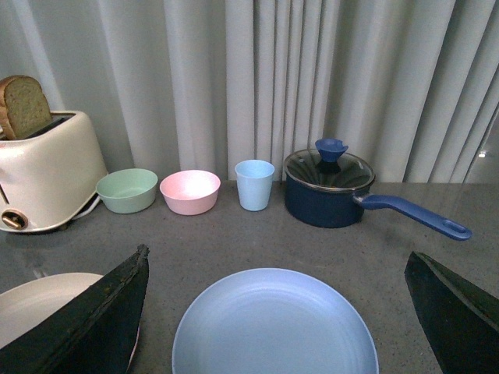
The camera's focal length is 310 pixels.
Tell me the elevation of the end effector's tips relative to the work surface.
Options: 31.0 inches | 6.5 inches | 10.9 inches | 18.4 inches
10.9 inches
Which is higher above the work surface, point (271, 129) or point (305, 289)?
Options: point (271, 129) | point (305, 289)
point (271, 129)
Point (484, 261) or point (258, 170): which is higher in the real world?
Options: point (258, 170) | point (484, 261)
point (258, 170)
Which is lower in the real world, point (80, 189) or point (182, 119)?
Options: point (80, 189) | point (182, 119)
point (80, 189)
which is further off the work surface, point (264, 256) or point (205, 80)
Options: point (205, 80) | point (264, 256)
point (205, 80)
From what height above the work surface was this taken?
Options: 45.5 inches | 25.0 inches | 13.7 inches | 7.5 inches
13.7 inches
